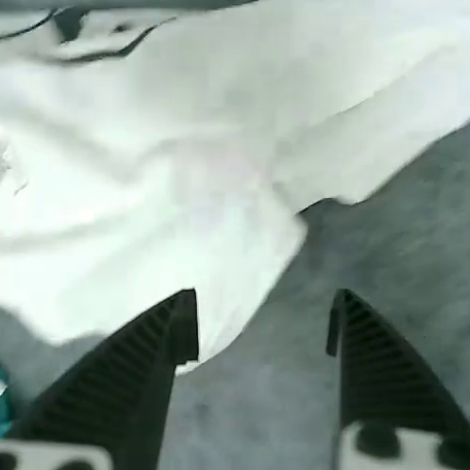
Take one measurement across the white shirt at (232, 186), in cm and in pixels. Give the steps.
Actual span ≈ 16.8 cm
Endpoints: (220, 9), (243, 326)
Span in the image = √((243 − 220)² + (326 − 9)²) = 318 px
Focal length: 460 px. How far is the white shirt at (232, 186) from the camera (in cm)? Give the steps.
Depth = focal length × actual span / span in the image = 460 × 16.8 / 318 = 24.3 cm
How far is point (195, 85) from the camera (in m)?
0.244
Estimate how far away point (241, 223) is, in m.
0.245
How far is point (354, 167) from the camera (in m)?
0.239
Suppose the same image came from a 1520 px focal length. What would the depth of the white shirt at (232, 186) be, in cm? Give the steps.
Depth = focal length × actual span / span in the image = 1520 × 16.8 / 318 = 80.3 cm
